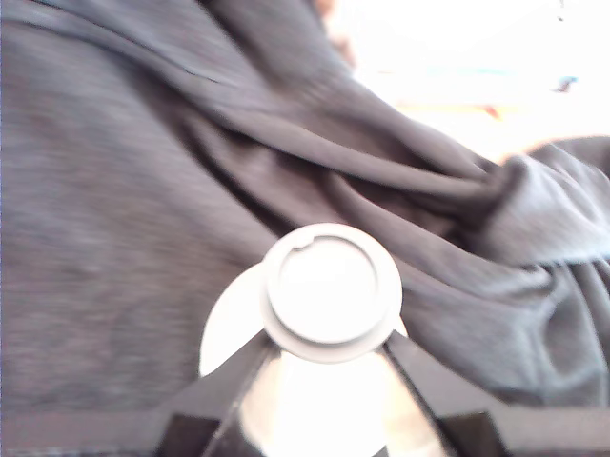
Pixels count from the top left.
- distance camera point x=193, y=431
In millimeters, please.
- approximately 65 mm
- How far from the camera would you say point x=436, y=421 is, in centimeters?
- approximately 7.6 cm
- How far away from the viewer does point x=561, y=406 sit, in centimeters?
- approximately 26.3 cm
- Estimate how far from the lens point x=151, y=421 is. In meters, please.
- approximately 0.058 m
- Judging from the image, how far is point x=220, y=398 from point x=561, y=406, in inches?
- approximately 10.2 in
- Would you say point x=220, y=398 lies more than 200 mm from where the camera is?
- nope
